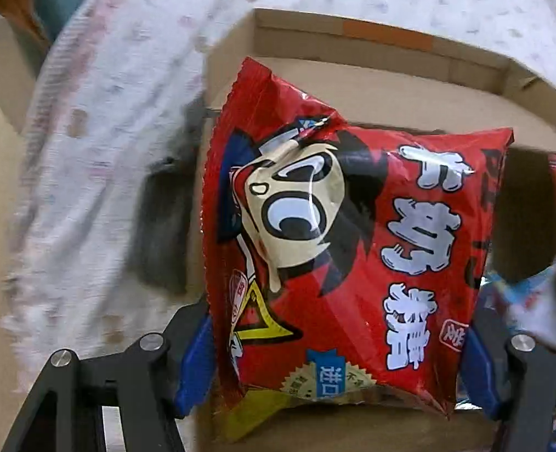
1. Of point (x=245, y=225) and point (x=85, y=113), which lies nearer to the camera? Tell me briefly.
Should be point (x=245, y=225).
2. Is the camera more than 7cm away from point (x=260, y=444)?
yep
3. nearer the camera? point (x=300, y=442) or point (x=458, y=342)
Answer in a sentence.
It's point (x=458, y=342).
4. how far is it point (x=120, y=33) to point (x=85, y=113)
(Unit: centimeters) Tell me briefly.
Around 10.0cm.
